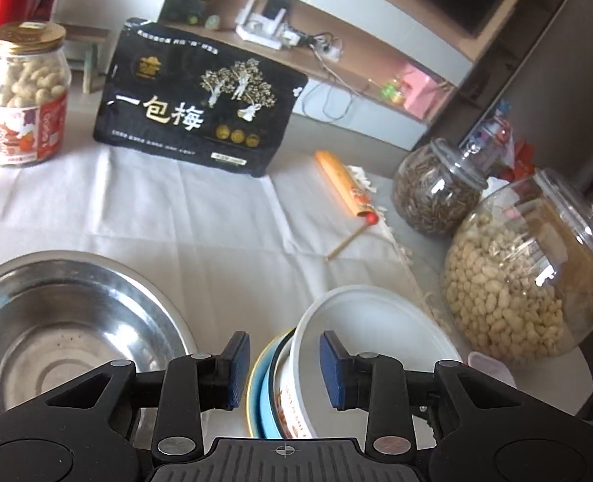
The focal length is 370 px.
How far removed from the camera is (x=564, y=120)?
295.8cm

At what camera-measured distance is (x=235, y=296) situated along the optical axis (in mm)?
358

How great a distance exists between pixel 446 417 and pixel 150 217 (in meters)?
0.363

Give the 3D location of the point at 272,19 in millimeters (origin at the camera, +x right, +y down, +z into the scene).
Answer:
(-117, -1179, 1690)

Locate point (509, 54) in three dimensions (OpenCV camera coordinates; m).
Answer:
(1.499, -1.306, 1.996)

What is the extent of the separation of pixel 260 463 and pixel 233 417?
0.242 metres

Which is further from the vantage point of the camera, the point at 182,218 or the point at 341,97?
the point at 341,97

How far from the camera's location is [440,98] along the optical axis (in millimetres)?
2101

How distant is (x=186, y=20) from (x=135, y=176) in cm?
139.1

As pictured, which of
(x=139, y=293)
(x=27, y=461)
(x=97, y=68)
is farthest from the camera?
(x=97, y=68)

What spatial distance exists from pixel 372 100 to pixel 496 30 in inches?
39.42

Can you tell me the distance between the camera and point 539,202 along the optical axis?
1.374 ft

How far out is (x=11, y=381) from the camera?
17.9 cm

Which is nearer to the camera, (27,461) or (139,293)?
(27,461)

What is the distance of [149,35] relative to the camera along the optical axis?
1.130 feet

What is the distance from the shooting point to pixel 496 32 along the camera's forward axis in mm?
1770

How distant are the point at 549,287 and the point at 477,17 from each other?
2139 mm

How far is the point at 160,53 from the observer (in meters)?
0.366

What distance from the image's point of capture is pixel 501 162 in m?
3.028

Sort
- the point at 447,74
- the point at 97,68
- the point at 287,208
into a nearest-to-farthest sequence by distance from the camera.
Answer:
the point at 287,208 < the point at 97,68 < the point at 447,74

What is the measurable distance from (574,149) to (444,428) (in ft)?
16.116

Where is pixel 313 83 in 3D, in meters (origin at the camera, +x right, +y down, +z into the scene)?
(0.091, -0.803, 1.743)
